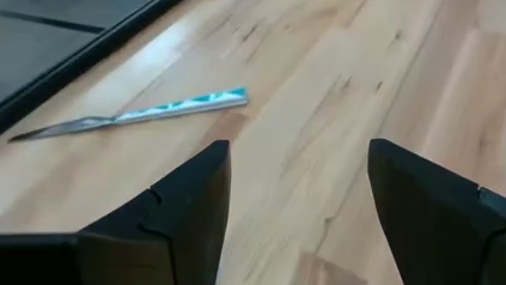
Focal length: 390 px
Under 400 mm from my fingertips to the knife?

Yes.

